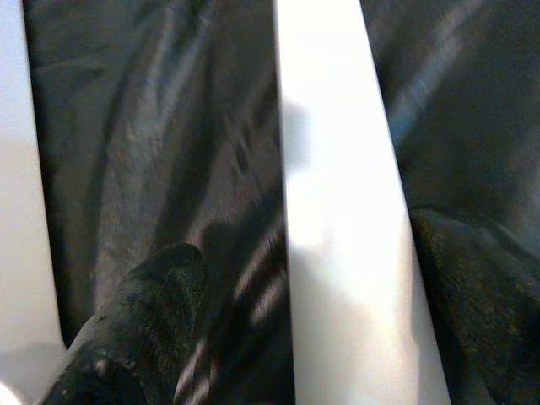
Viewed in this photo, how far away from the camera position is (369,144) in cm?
9.9

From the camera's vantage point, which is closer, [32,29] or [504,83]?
[504,83]

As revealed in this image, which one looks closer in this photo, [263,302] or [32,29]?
[263,302]

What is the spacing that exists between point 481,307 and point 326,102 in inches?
2.65

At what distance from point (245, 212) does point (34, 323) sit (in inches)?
3.40

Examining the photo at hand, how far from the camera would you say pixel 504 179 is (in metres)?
0.097

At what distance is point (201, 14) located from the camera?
0.146 metres

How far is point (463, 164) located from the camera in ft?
0.333

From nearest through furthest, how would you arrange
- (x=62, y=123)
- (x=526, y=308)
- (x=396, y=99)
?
(x=526, y=308) < (x=396, y=99) < (x=62, y=123)

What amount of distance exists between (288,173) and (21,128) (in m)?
0.130

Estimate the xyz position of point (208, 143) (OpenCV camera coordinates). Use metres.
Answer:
(-0.024, -0.022, 0.133)

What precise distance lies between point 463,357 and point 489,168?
5.3 cm

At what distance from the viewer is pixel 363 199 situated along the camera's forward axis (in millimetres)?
93

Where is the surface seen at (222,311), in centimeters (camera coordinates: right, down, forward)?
(-1.6, 3.8, 11.6)

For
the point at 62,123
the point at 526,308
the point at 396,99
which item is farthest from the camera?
the point at 62,123

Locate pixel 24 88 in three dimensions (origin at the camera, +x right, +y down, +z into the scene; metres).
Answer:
(-0.115, -0.052, 0.160)

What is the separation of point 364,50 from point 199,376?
0.396ft

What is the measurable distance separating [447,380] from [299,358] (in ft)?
0.133

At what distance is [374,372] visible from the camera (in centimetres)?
7.9

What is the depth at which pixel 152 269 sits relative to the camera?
0.249 ft

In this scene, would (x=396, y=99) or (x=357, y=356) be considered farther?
(x=396, y=99)

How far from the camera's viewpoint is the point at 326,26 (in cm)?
11.3

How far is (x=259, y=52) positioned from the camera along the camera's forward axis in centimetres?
13.4
